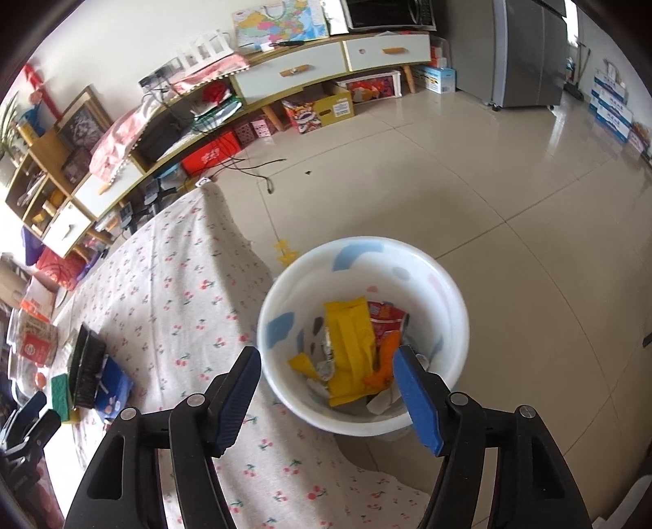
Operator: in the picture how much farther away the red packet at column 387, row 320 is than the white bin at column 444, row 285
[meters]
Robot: About 0.100 m
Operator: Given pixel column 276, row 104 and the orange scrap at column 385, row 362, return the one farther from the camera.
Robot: Pixel column 276, row 104
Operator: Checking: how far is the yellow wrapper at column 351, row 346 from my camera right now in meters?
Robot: About 0.286 m
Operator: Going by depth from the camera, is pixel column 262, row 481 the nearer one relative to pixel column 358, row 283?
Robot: Yes
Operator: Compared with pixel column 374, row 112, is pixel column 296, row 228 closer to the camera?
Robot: Yes
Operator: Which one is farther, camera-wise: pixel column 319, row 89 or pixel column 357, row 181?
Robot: Pixel column 319, row 89
